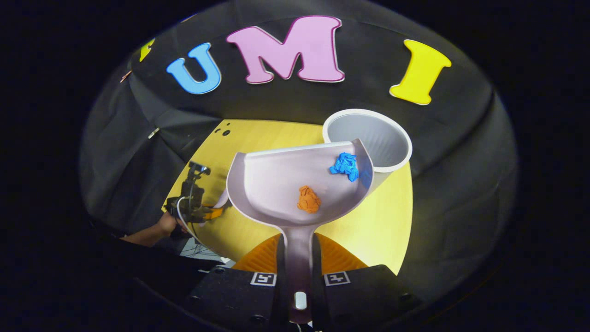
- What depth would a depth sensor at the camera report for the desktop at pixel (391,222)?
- Roughly 15.8 inches
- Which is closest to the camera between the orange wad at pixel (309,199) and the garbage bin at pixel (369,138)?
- The orange wad
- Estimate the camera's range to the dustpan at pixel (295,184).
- Roughly 7.0 inches
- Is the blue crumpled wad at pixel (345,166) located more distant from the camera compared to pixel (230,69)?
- No
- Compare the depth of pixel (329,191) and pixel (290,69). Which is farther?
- Pixel (290,69)
